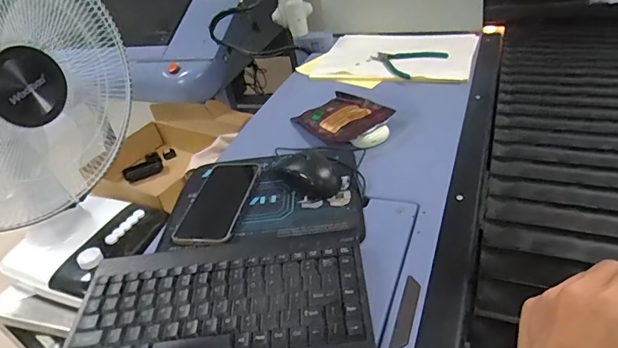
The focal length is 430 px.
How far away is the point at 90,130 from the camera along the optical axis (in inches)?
34.70

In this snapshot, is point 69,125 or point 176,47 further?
point 176,47

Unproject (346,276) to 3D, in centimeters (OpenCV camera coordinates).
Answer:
(3.7, 10.2, 43.1)

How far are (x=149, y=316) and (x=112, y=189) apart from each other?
2.197 feet

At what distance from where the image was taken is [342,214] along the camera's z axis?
0.539 m

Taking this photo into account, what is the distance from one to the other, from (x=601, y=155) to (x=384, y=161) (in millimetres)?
278

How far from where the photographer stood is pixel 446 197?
535 millimetres

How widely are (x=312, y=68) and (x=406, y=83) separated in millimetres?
203

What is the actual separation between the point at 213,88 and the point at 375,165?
43.41 inches

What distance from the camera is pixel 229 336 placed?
0.397m

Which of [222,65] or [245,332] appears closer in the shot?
[245,332]

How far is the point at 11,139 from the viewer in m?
0.807

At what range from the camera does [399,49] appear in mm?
903

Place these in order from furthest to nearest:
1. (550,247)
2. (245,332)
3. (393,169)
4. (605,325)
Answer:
(393,169) → (550,247) → (245,332) → (605,325)

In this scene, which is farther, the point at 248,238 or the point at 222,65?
the point at 222,65

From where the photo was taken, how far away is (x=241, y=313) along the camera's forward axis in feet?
1.359

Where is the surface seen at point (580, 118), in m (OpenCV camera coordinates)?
(0.400, -0.081, 0.638)

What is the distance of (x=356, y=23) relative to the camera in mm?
1046

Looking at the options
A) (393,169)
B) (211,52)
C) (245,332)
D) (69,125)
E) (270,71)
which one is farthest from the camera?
(270,71)

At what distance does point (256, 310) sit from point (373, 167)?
0.278 metres

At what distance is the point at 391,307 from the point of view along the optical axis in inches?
16.35

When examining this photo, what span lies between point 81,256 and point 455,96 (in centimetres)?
77.0

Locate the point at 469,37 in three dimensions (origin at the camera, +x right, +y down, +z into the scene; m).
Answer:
(0.334, -0.284, 0.901)
